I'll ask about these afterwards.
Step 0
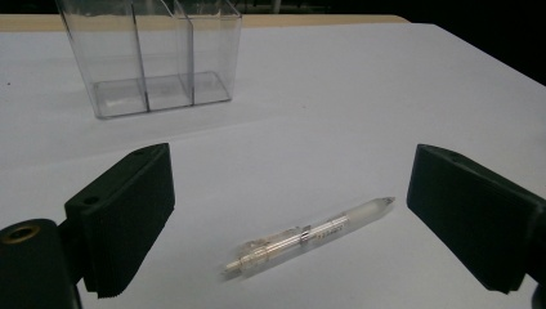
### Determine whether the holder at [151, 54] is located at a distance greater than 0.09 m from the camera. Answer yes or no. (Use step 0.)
yes

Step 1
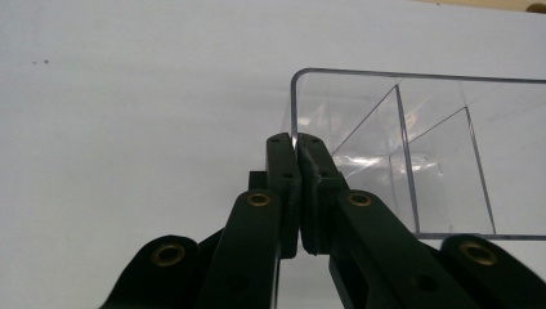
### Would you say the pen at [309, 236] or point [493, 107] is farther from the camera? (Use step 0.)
point [493, 107]

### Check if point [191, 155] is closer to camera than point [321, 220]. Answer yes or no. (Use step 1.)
no

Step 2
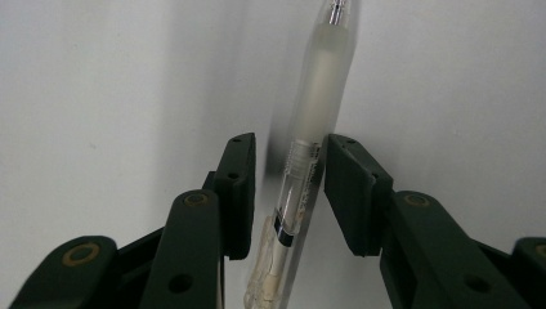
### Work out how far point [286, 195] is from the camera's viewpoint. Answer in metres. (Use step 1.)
0.081

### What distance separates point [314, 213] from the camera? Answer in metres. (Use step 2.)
0.119

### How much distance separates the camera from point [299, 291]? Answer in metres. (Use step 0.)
0.176

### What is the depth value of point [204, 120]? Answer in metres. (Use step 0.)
0.267

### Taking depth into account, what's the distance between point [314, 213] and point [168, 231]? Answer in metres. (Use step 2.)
0.072

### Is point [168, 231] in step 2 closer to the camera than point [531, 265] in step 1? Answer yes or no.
yes

